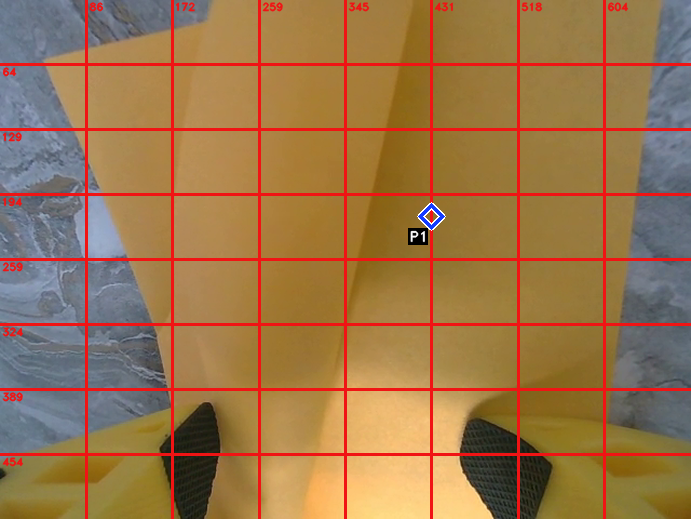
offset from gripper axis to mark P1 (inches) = right: 1, up: 2
